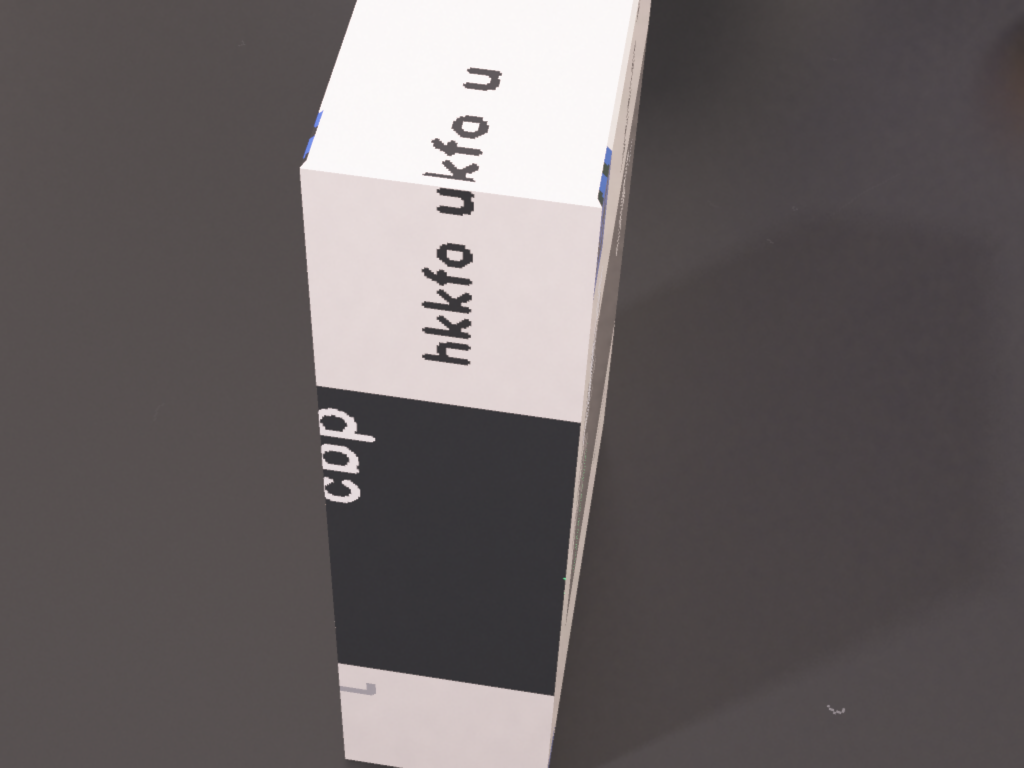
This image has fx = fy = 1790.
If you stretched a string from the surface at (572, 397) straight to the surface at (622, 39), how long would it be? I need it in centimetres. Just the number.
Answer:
5.2
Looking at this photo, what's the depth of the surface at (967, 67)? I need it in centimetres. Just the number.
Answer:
50.6
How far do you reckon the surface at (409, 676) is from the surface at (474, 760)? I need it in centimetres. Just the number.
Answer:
3.0
